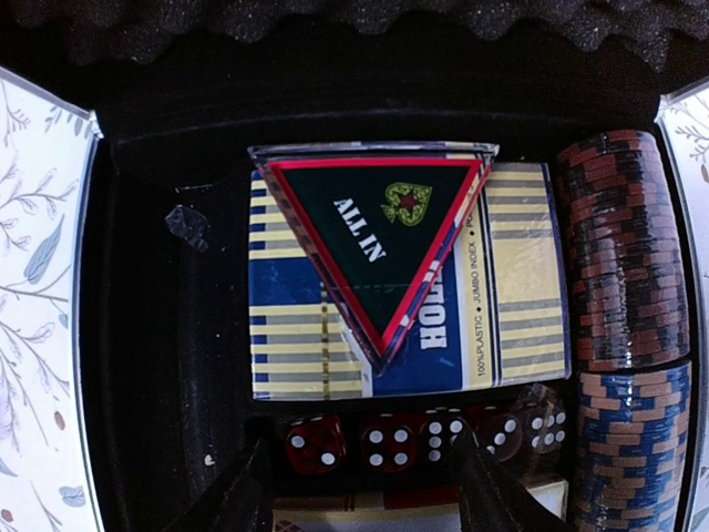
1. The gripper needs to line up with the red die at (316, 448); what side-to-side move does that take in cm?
Laterally, the red die at (316, 448) lies away from the gripper tips by 1.3 cm to the left.
